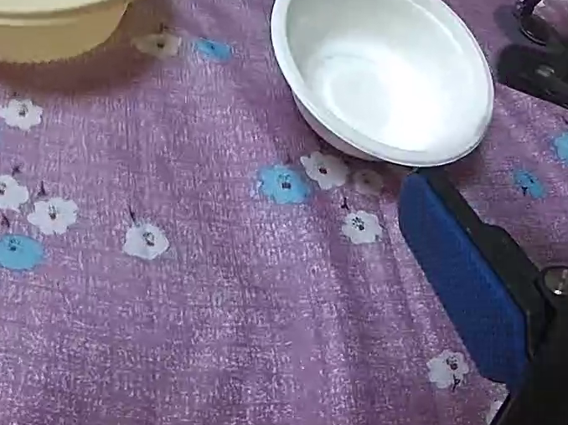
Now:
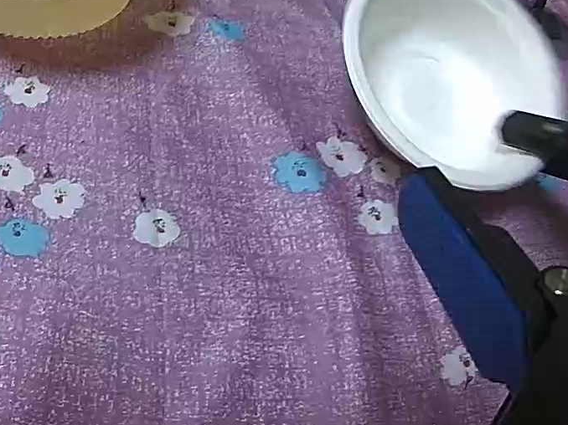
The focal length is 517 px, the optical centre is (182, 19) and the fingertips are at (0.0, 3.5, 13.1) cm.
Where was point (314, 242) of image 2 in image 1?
[299, 251]
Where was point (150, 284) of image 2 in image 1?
[140, 294]
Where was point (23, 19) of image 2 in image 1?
[15, 45]
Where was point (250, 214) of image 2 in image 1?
[237, 227]
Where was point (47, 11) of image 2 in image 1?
[38, 37]
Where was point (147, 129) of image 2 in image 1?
[136, 147]
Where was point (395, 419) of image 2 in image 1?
[383, 421]
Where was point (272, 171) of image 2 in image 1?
[258, 185]
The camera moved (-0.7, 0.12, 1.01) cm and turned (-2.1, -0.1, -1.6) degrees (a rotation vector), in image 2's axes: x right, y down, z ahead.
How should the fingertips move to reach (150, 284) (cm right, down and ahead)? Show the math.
Same point in image 1: (140, 294)
Lens distortion: too large to triangulate
Depth by eye ≈ 17.7 cm
Right of the camera ≈ -1.2 cm
Down from the camera ≈ 10.0 cm
From the fingertips = (right, down, depth) − fingertips = (-1.2, 10.0, 17.7) − (0.0, 3.5, 13.1) = (-1.2, 6.5, 4.6) cm
Between the fingers? no
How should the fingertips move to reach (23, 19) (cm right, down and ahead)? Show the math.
Same point in image 1: (15, 45)
Lens distortion: small
Without the rotation = (15, 45) rotated by (2.1, 0.1, 1.6) degrees = (16, 21)
Shift in x = 16 − 23 = -7 px, too small to triangulate
Depth by eye ≈ 23.7 cm
Right of the camera ≈ -7.6 cm
Down from the camera ≈ 0.0 cm
From the fingertips = (right, down, depth) − fingertips = (-7.6, 0.0, 23.7) − (0.0, 3.5, 13.1) = (-7.6, -3.5, 10.6) cm
Between the fingers? no
